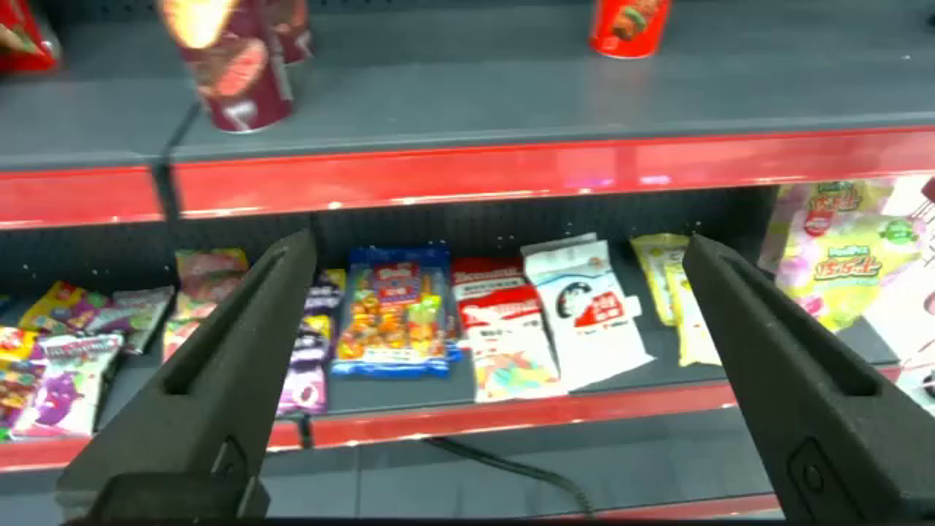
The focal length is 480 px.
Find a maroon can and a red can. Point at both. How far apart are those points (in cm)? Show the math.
Maroon can: at (219, 28), depth ≈ 32.6 cm
Red can: at (640, 28), depth ≈ 45.2 cm
Offset in the image plane ≈ 34.0 cm
Depth offset = 45.2 − 32.6 = 12.6 cm
Total distance = √(offset in the image plane² + depth offset²) = √(34.0² + 12.6²) = 36.3 cm
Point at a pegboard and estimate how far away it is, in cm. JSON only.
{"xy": [108, 257], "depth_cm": 80.1}
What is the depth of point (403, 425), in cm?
67.1
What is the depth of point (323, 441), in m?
0.666
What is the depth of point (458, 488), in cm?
97.7
